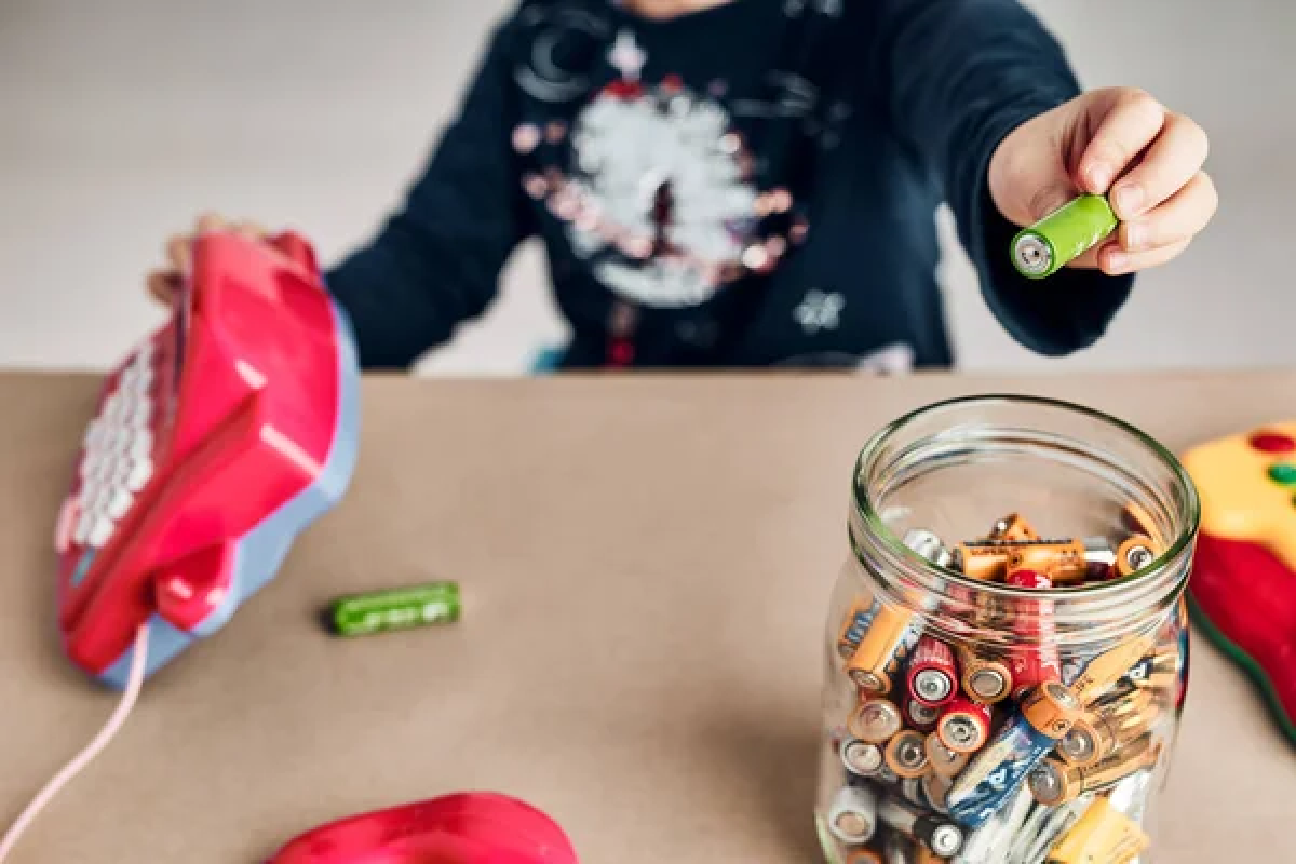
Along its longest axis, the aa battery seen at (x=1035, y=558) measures 4.9 cm.
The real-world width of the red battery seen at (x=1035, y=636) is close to 1.2 cm.
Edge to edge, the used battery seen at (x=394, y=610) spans 1.4 cm.
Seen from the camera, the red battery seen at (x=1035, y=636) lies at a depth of 60.4 cm.
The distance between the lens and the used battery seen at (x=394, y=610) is 76.0 cm.
